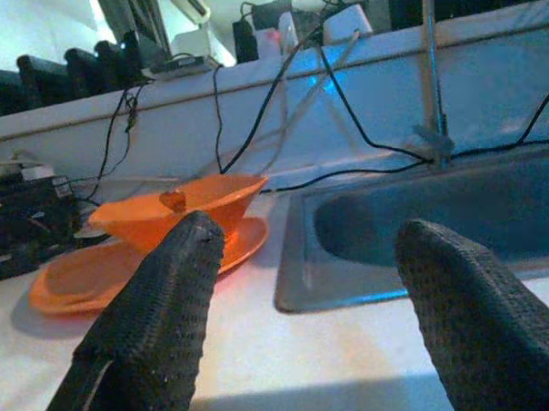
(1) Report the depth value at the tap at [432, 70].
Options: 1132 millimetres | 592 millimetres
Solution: 592 millimetres
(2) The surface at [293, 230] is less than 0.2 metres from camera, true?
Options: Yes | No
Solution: No
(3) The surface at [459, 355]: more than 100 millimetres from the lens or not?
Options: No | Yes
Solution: No
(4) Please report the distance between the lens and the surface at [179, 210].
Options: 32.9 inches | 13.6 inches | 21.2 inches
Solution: 13.6 inches
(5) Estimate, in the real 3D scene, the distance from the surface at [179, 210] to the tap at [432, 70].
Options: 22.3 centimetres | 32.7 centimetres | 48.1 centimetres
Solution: 48.1 centimetres
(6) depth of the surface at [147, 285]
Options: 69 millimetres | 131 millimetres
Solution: 69 millimetres
